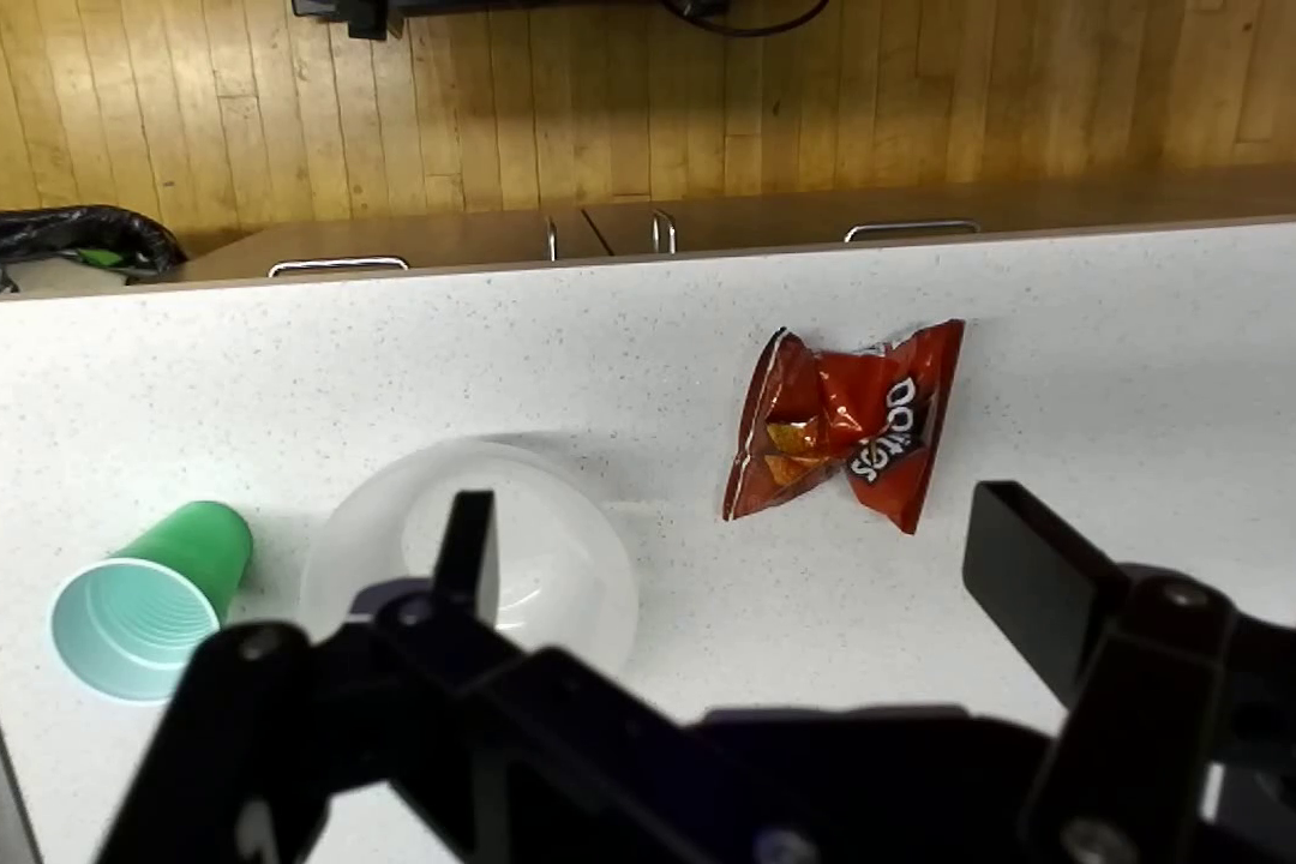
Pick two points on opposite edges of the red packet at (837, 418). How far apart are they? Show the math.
Real span ≈ 11.2 cm
Opposite edges: (746, 399), (938, 439)
Span in the image = √((938 - 746)² + (439 - 399)²) = 196 px
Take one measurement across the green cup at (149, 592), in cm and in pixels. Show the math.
Real span ≈ 12.7 cm
Opposite edges: (85, 683), (214, 503)
Span in the image = √((214 - 85)² + (683 - 503)²) = 221 px
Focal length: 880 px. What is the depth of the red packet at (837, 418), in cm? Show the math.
Distance from the camera = focal length · real span / span in the image = 880 · 11.2 / 196 = 50.3 cm
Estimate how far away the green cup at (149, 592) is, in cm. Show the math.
Distance from the camera = focal length · real span / span in the image = 880 · 12.7 / 221 = 50.6 cm
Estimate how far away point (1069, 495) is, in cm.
60.8
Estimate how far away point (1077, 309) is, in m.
0.562
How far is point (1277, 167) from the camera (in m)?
1.358
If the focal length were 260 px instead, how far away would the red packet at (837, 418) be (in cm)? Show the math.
Distance from the camera = focal length · real span / span in the image = 260 · 11.2 / 196 = 14.9 cm
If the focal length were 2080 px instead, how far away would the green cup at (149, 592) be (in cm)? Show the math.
Distance from the camera = focal length · real span / span in the image = 2080 · 12.7 / 221 = 119.5 cm
